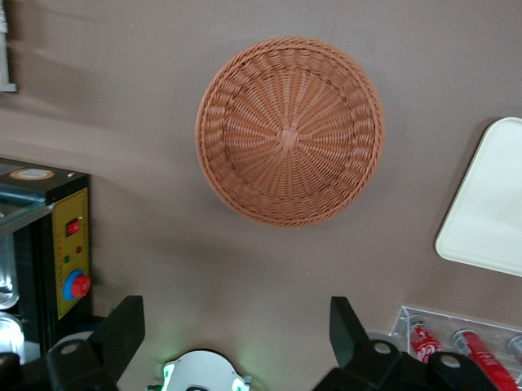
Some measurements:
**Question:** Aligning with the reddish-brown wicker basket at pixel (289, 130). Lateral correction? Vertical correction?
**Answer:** Needs 0.059 meters to the right and 0.105 meters up to point at the reddish-brown wicker basket at pixel (289, 130).

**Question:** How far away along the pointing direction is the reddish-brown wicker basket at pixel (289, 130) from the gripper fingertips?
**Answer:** Still 0.392 meters.

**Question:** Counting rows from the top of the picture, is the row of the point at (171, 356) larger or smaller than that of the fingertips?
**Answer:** The row number is larger for the point at (171, 356).

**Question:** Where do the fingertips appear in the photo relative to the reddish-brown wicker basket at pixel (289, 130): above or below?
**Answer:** The fingertips appear below the reddish-brown wicker basket at pixel (289, 130) in the photo.

